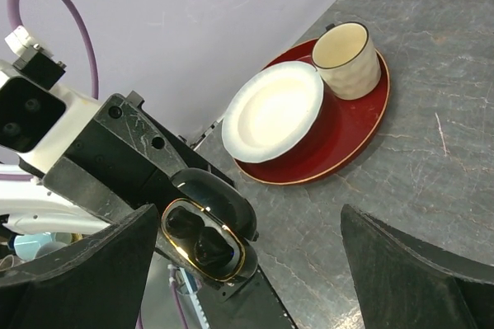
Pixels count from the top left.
Question: distance from fingertips to the cream cup at [347, 55]?
Answer: Approximately 40.9cm.

Question: Left or right: which way must the jaws travel to line up with the red plate at [354, 146]?
Answer: The answer is right.

Question: The red plate at [354, 146]: still ahead of the fingertips after they advance 60cm in the direction they face? Return a boolean.
Answer: False

